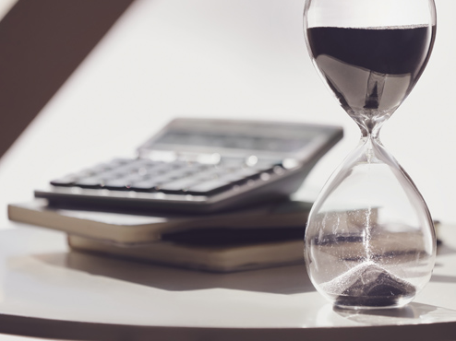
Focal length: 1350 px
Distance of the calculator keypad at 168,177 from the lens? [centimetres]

It's about 72.5 cm away.

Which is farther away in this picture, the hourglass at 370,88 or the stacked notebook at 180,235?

I think the stacked notebook.

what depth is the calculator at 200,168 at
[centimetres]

I'd estimate 74.3 cm.

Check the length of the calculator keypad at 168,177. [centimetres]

close to 12.6 cm

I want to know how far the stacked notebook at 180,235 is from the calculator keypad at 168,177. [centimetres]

Just about 3.9 cm.

